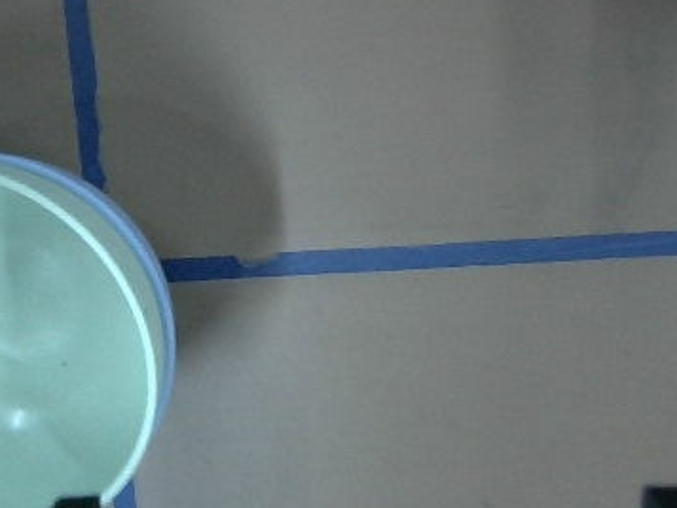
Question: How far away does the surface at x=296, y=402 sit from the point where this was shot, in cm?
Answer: approximately 36.7 centimeters

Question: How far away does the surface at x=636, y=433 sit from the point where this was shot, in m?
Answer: approximately 0.366 meters

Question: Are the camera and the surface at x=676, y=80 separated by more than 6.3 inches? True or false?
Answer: true

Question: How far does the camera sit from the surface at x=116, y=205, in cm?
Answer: approximately 31.9 centimeters

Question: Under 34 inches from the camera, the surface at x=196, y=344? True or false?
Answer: true

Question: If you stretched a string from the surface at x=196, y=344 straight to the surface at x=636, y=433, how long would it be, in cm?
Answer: approximately 18.2 centimeters

